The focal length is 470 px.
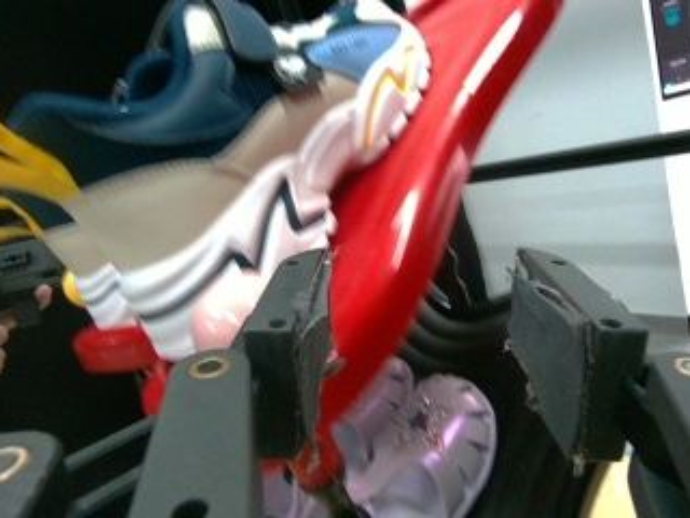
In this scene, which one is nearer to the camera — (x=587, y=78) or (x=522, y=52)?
(x=522, y=52)

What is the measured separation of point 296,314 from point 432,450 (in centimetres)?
23.8

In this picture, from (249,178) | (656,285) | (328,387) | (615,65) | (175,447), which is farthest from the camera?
(656,285)

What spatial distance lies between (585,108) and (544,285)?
1.571 meters

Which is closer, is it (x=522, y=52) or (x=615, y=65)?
(x=522, y=52)

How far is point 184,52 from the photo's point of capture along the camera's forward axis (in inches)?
6.83

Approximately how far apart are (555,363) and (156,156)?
140 mm

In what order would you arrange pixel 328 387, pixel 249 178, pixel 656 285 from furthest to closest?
1. pixel 656 285
2. pixel 249 178
3. pixel 328 387

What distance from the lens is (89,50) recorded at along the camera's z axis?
1141 millimetres

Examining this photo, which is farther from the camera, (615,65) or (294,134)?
(615,65)

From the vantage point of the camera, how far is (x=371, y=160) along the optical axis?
0.708 feet

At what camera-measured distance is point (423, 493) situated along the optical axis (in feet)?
0.910

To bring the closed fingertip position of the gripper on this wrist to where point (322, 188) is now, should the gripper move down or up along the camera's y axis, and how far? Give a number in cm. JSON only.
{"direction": "up", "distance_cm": 3.6}

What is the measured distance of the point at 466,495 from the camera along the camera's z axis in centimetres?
27.6

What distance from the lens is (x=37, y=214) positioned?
270 millimetres

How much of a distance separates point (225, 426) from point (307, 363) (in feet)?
0.073

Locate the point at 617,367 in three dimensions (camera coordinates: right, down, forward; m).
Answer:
(0.042, 0.017, 0.069)

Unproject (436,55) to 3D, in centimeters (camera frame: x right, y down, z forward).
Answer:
(5.0, -11.1, 25.1)

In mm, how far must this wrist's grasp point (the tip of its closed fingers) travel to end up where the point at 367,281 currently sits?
38

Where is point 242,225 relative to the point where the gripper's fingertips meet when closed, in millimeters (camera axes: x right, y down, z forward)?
(-55, -19, 65)

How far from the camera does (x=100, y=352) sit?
27.8 centimetres

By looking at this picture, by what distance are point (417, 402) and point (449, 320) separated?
93mm

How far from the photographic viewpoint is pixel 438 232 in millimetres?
159

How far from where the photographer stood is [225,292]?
0.170m

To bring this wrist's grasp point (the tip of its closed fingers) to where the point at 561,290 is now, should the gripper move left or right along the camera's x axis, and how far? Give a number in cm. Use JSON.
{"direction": "right", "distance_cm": 2.1}

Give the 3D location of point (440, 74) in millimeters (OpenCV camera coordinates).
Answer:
(49, -94, 234)
